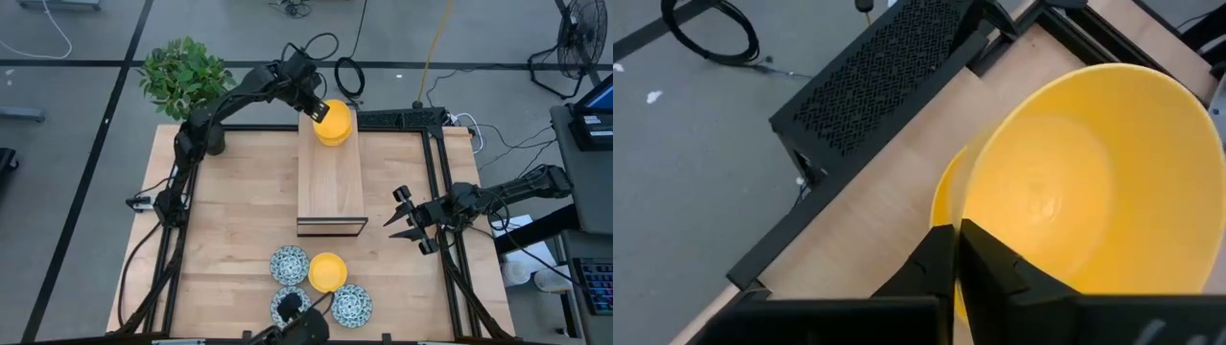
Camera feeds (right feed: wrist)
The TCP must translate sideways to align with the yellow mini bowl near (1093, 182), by 78mm to the right.
